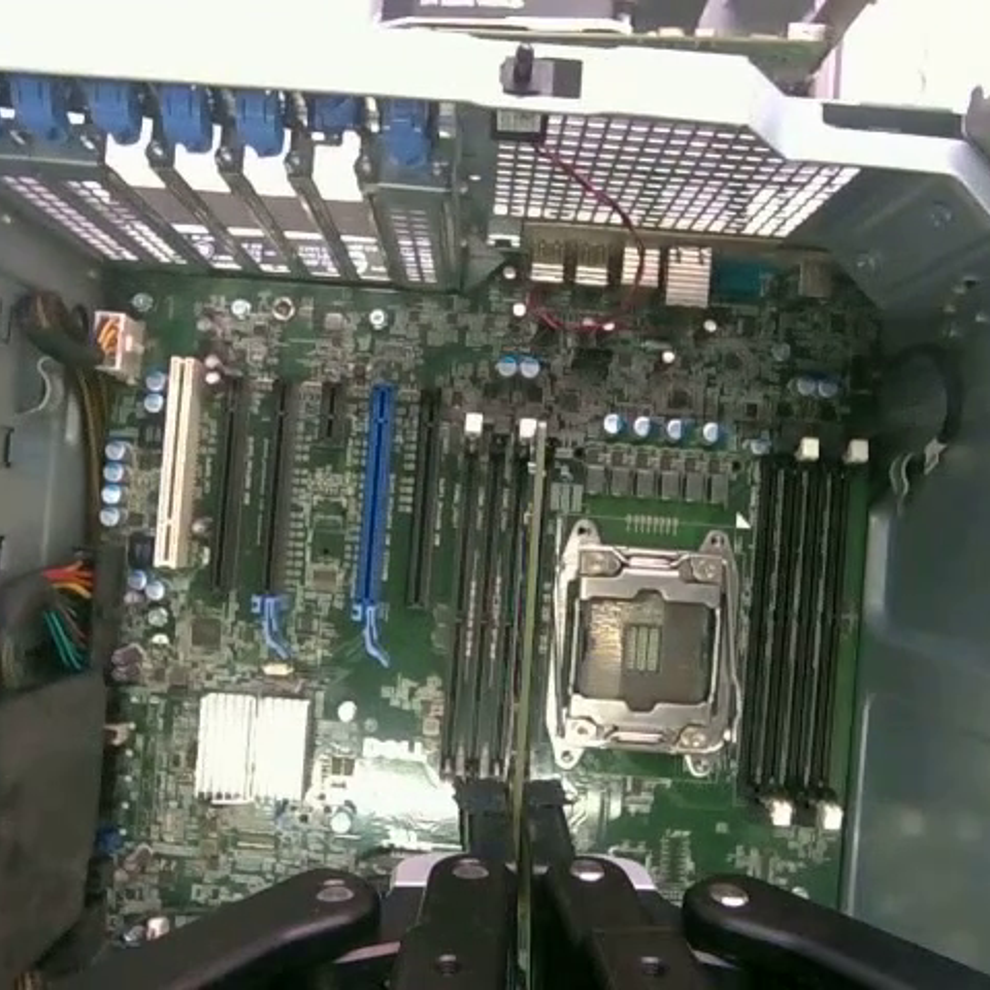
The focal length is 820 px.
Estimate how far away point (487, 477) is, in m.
0.339
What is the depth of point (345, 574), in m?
0.340
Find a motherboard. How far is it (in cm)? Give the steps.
Pixel: (438, 541)
Opposite edges: (118, 608), (858, 595)
Size in pixels = sqrt((858 - 118)^2 + (608 - 595)^2) = 740 px
True size: about 31.0 cm
Distance = focal length * true size / size in pixels = 820 * 31.0 / 740 = 34.4 cm
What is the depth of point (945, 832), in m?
0.273
